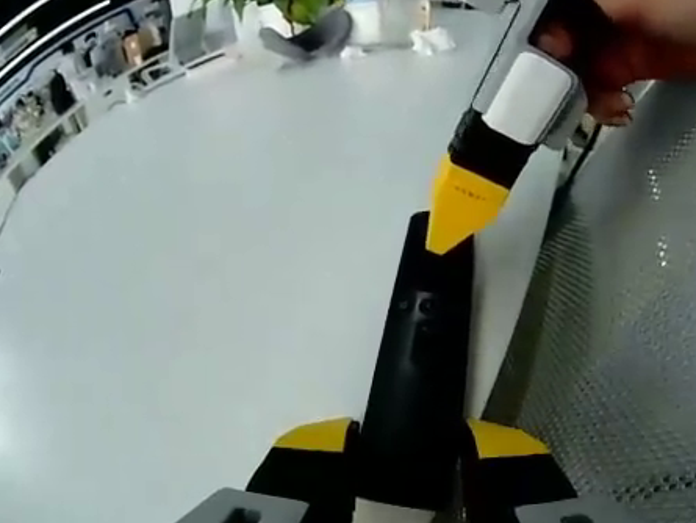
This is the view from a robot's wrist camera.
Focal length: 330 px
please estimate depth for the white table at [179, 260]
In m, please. About 0.214 meters from the camera.
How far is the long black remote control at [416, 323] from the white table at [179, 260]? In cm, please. That's roughly 17.1 centimeters.
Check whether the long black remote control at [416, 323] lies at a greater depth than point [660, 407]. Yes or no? yes
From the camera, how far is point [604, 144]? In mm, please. I'd estimate 162 millimeters.
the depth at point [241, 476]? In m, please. Roughly 0.117 meters from the viewpoint.
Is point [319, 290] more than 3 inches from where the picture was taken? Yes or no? yes
